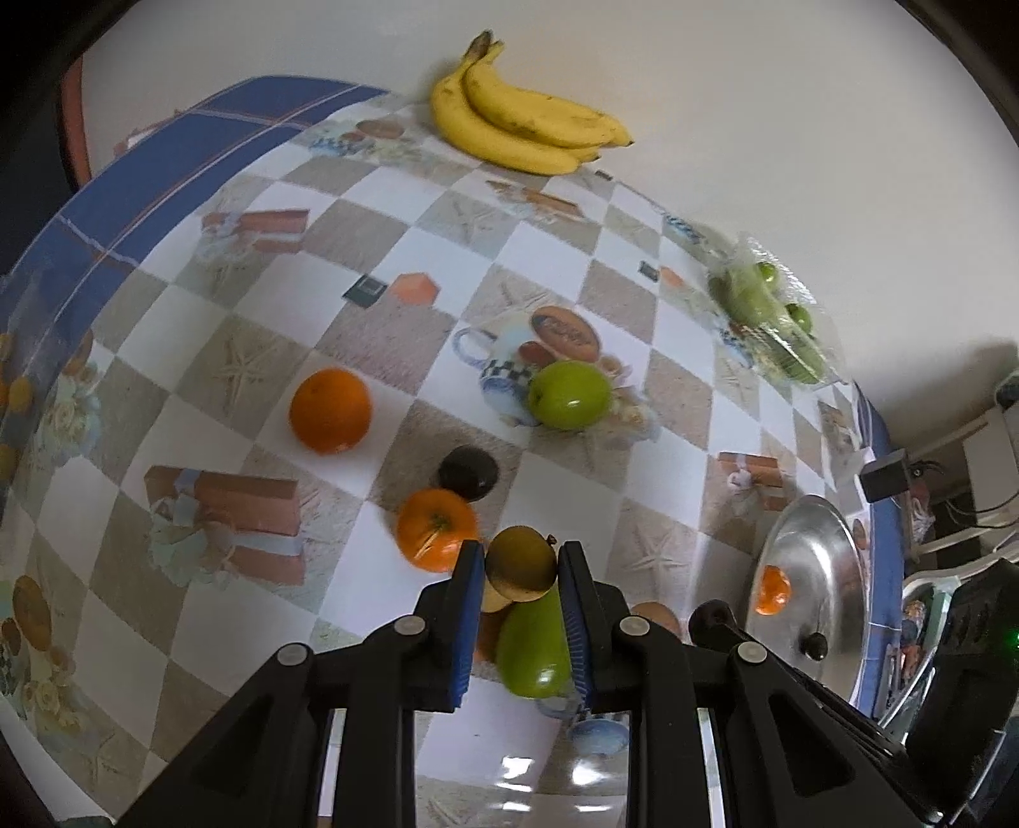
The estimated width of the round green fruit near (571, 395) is 4.6 centimetres.
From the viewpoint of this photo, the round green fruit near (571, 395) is 19.8 centimetres away.
